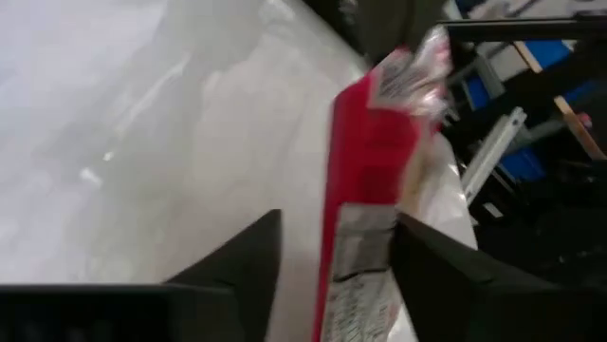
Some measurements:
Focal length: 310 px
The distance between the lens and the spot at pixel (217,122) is 18.5 centimetres.
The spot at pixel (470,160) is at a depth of 44.1 centimetres.
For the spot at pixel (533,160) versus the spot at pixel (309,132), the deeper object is the spot at pixel (533,160).
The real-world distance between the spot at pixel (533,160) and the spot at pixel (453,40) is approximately 247.2 centimetres.
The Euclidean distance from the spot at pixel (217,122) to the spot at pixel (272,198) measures 5.6 centimetres.
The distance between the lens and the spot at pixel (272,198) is 18.5 centimetres.
